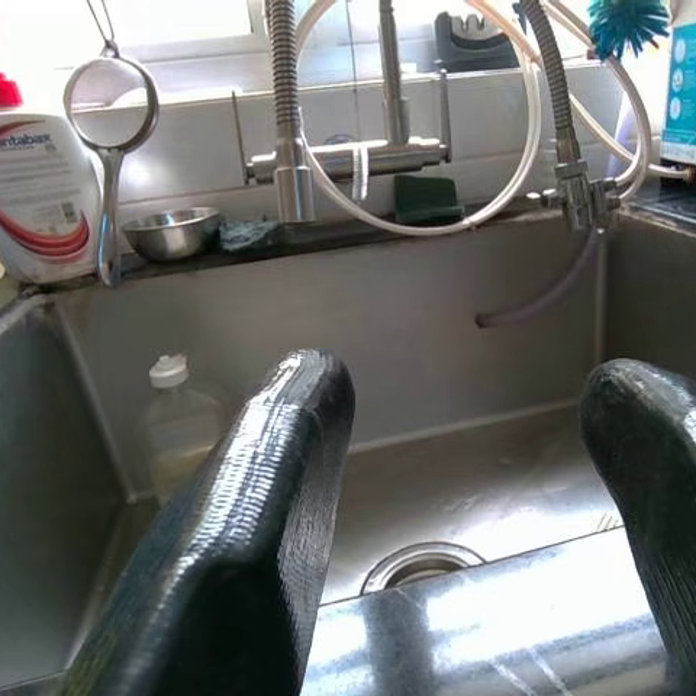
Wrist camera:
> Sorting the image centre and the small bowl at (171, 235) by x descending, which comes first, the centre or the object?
the centre
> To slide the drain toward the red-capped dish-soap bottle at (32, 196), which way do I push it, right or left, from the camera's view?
left
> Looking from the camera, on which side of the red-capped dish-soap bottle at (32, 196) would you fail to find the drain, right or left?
left
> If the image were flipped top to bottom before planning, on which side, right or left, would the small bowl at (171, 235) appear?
left
